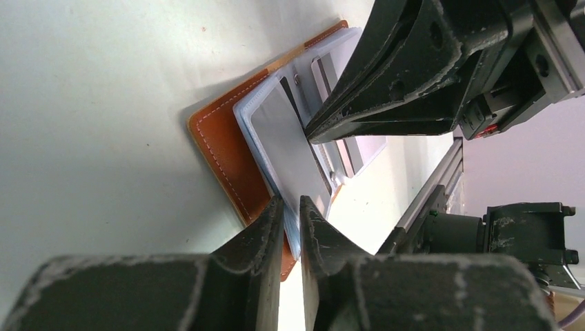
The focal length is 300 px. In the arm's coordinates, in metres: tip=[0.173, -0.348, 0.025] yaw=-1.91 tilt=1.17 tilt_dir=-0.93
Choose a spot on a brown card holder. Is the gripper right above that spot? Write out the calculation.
Brown card holder: at (214, 127)
Spot straight below the gripper: (263, 199)
Offset right in the image ≈ -0.035 m
Offset up in the image ≈ 0.034 m
Image right, in the arm's axes = (cos(yaw), sin(yaw)) = (cos(-1.91), sin(-1.91)) = (-0.333, -0.943)
Image up, in the arm's axes = (-sin(yaw), cos(yaw)) = (0.943, -0.333)
Move = offset right * image right + offset up * image up = -0.035 * (-0.333, -0.943) + 0.034 * (0.943, -0.333) = (0.044, 0.022) m
New position = tip + move = (0.173, -0.348) + (0.044, 0.022) = (0.217, -0.326) m
Distance to move = sqrt(0.044^2 + 0.022^2) = 0.049 m
Lined up (within 0.02 m)? 0.049 >= 0.02, so no
